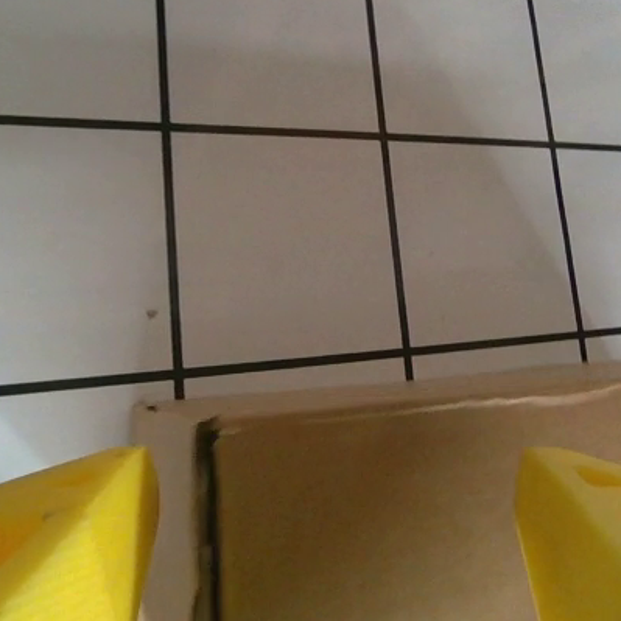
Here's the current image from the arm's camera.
How far does the box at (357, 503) sit to either side of the jaws? [centimetres] Answer in JSON. Use signs: + is right.
=> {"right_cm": 0.4}
